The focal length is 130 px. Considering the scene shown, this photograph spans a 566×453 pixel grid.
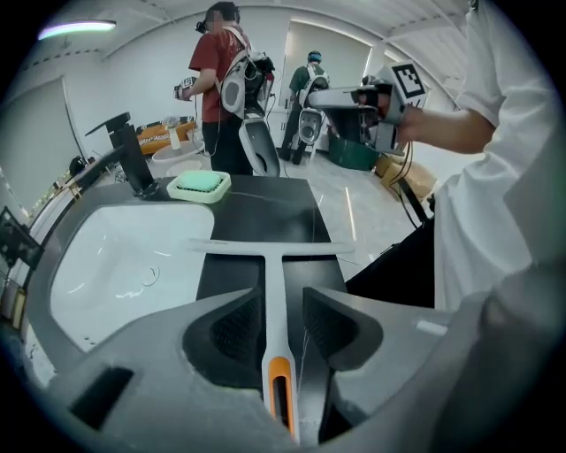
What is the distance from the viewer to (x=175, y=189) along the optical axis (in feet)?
0.682

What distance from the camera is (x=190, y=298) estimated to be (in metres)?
0.122

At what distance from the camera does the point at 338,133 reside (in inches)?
8.42

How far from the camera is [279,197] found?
0.249 metres

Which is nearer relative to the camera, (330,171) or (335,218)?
(335,218)

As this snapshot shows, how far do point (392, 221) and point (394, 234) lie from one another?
252mm

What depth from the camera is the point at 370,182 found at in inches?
85.30

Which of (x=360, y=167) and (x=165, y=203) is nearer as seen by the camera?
(x=165, y=203)

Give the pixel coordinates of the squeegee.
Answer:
(271, 283)

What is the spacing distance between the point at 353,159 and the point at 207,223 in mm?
2833

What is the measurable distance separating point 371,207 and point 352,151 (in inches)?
47.77

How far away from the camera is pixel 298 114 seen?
61.28 inches

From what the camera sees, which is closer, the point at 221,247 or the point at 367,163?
the point at 221,247

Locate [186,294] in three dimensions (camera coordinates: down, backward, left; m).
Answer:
(0.082, -0.124, 0.112)

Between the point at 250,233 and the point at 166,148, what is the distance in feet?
5.998

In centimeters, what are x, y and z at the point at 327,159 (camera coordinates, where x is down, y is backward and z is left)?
(-130.4, -251.1, -91.8)

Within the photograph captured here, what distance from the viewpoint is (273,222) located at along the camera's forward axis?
0.681ft

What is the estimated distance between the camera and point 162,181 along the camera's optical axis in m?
0.249
